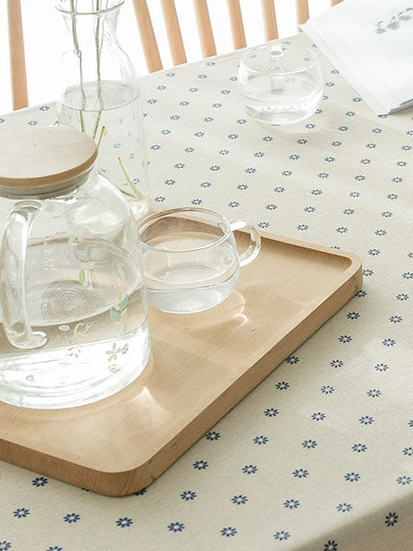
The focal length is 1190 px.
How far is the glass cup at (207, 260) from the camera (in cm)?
91.5
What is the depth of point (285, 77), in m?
1.24
